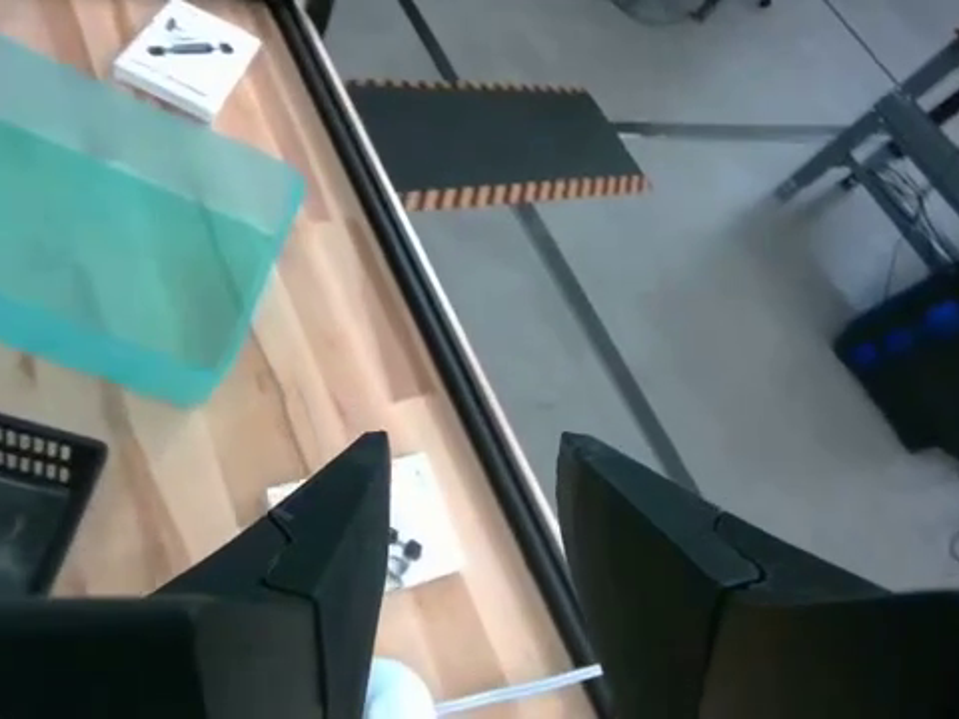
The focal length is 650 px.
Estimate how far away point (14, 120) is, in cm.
47.5
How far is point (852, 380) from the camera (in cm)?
236.8
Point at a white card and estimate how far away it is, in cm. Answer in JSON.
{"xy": [184, 58], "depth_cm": 55.7}
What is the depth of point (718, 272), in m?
2.365
